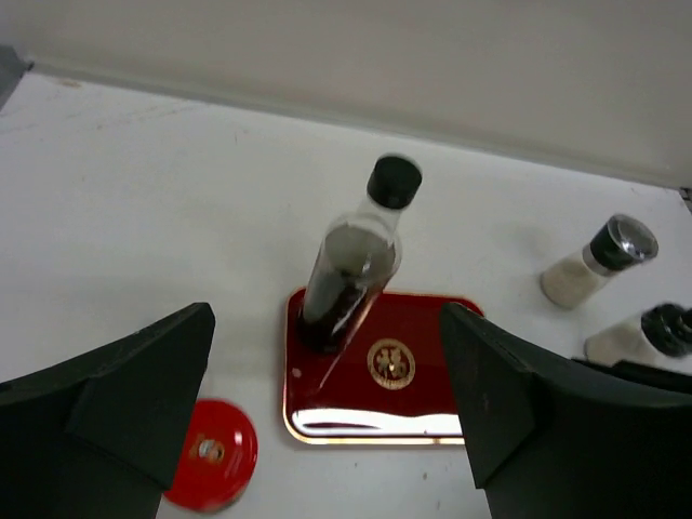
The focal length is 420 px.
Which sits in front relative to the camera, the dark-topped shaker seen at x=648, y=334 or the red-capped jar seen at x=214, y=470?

The red-capped jar

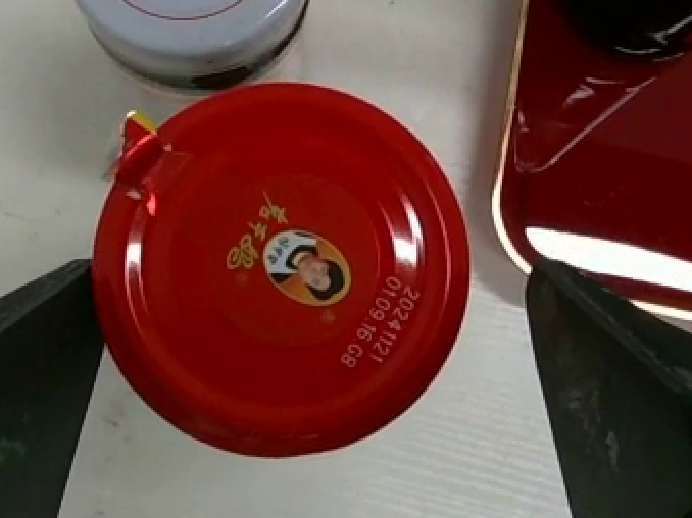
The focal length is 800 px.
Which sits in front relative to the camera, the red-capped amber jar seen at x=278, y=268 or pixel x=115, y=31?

The red-capped amber jar seen at x=278, y=268

